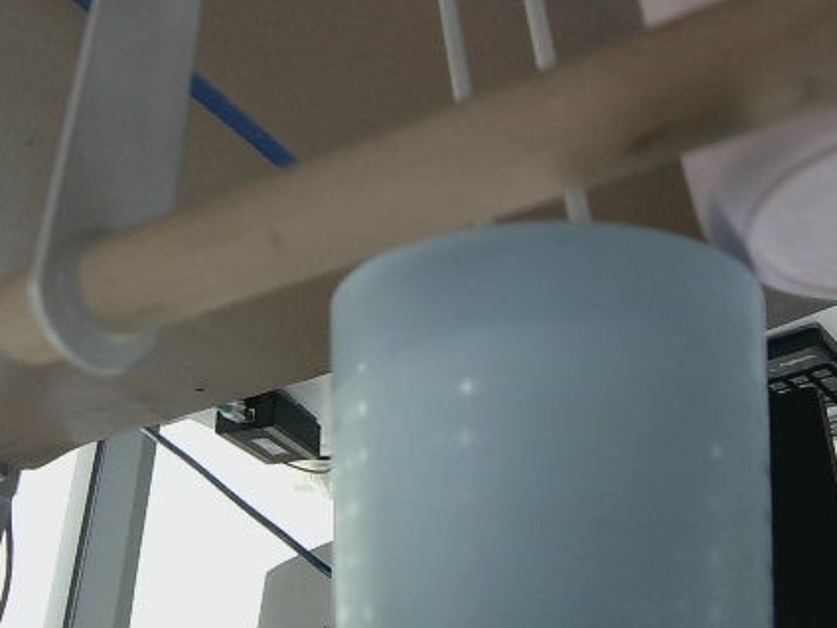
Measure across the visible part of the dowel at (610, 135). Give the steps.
Real size ≈ 1.2 cm
Edges: (581, 60), (626, 176)
Size in pixels = √((626 - 581)² + (176 - 60)²) = 124 px
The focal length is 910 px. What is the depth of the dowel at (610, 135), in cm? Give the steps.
Depth = focal length × real size / size in pixels = 910 × 1.2 / 124 = 8.8 cm
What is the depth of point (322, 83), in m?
0.330
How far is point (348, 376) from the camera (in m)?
0.115
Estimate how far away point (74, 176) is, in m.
0.122
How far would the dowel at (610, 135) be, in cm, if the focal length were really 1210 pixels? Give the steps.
Depth = focal length × real size / size in pixels = 1210 × 1.2 / 124 = 11.7 cm
